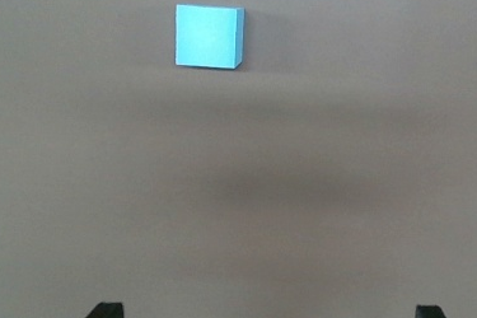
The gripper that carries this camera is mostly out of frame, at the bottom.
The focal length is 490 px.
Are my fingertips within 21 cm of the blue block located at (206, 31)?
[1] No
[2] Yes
[1] No
